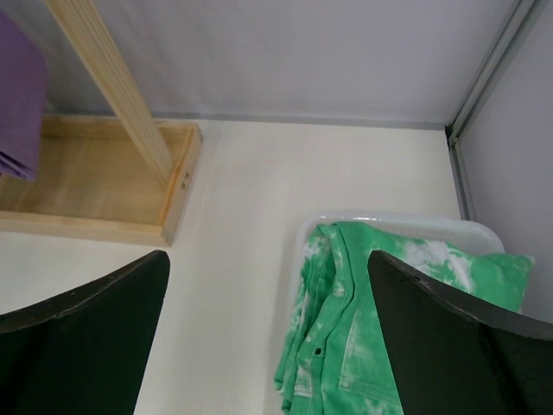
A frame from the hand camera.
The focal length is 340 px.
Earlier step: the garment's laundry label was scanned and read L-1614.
What is the distance between the camera and the point at pixel (359, 333) (centimeters)? Answer in JSON.
Answer: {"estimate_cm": 37.1}
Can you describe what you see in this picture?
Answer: Between my two dark gripper fingers I see a white surface with a green and white garment in a pale tray on the right, and a wooden tray-like base with an upright post and a hanging purple cloth on the left.
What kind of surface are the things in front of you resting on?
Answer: They are resting on a plain white surface with pale grey panels around it.
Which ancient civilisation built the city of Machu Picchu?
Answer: Machu Picchu was built by the Inca.
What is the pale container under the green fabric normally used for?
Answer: Holding or carrying items
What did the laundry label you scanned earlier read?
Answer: The laundry label read L-1614.
How far away from the viewer does the basket at pixel (398, 219) sit (centimeters)? Answer in JSON.
Answer: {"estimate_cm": 45.9}
